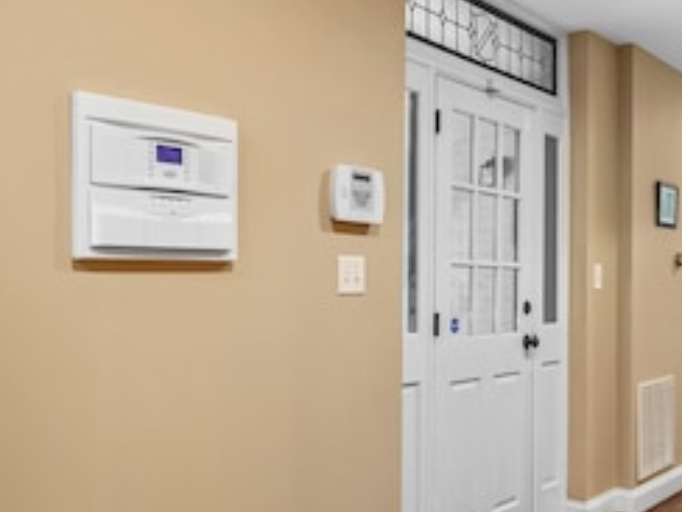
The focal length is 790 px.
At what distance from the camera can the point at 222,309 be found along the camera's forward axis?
213 centimetres

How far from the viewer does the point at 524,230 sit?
11.7 ft

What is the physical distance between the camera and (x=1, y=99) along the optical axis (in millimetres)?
1764

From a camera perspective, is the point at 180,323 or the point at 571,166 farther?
the point at 571,166

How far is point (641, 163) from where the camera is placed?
3991 millimetres

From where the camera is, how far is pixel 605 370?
3.82m

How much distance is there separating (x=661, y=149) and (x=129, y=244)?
326 centimetres

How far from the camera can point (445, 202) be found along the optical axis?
3.14 m

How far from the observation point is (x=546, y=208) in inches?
148

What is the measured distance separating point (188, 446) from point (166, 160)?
72 centimetres

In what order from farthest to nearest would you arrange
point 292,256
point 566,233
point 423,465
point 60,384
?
point 566,233, point 423,465, point 292,256, point 60,384

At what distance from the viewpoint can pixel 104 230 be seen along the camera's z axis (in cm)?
187

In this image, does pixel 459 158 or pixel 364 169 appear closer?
pixel 364 169

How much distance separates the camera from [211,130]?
208cm

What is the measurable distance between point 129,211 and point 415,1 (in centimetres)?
162

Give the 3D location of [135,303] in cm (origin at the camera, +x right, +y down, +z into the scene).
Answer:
(-49, 12, 195)

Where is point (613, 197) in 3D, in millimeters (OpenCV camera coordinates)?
(1396, -294, 3912)

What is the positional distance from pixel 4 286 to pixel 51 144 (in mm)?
332

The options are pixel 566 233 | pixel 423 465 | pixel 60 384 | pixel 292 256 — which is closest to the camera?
pixel 60 384

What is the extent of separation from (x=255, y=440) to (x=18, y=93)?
3.46ft

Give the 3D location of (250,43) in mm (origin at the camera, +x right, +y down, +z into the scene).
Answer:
(-237, -574, 2222)

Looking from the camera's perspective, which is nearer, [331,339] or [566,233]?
[331,339]

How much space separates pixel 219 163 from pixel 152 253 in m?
0.30
